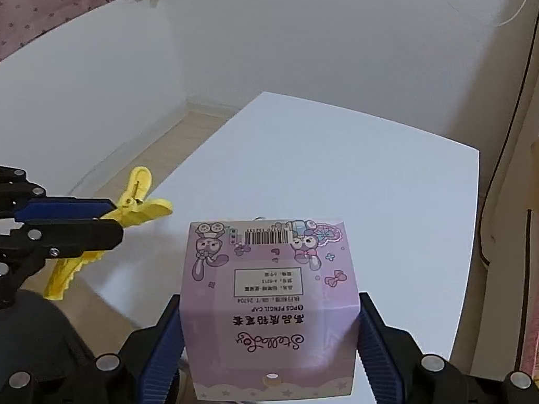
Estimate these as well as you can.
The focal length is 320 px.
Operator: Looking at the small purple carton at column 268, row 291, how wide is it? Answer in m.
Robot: about 0.062 m
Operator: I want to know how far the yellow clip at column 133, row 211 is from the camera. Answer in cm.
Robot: about 15.3 cm
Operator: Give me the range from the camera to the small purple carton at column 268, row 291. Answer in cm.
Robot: about 10.9 cm
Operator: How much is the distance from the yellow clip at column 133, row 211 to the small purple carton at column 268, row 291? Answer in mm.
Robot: about 87 mm
